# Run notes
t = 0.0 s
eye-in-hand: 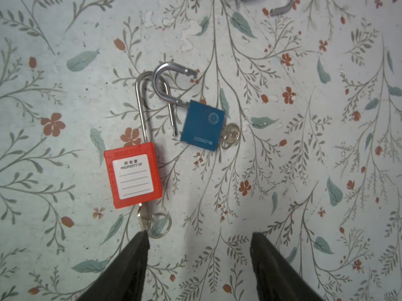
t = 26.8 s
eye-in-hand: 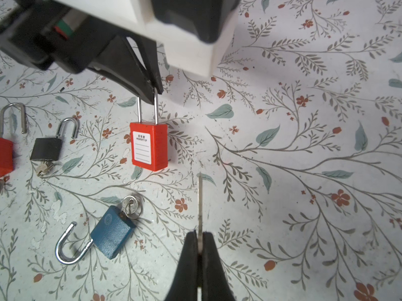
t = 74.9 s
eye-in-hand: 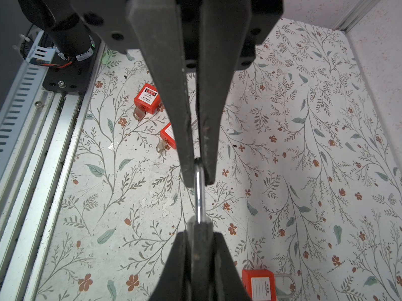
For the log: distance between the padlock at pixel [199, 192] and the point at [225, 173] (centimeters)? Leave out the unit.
24.8

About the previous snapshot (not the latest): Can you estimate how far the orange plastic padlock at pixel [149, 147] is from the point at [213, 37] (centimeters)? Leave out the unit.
12.6

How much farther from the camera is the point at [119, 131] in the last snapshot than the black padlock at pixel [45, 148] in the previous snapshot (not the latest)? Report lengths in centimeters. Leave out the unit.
9.6

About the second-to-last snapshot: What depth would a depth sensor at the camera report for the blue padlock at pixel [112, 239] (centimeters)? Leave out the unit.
17.6

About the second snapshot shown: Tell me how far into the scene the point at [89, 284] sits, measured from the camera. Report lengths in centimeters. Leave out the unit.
18.2

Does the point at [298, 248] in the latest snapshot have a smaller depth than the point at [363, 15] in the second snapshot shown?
No

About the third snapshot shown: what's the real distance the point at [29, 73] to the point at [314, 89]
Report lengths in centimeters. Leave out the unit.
63.7

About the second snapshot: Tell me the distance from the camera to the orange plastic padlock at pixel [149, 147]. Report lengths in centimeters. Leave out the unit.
17.1

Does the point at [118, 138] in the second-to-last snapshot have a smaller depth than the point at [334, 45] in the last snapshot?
Yes

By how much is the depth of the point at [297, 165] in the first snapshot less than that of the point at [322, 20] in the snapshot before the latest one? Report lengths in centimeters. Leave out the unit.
3.6

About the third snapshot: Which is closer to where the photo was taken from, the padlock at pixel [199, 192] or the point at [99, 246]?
padlock at pixel [199, 192]

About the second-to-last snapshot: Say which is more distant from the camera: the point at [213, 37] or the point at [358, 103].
point at [358, 103]

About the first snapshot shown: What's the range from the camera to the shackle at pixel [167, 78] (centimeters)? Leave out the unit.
15.8

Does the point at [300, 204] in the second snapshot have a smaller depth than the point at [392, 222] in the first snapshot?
Yes

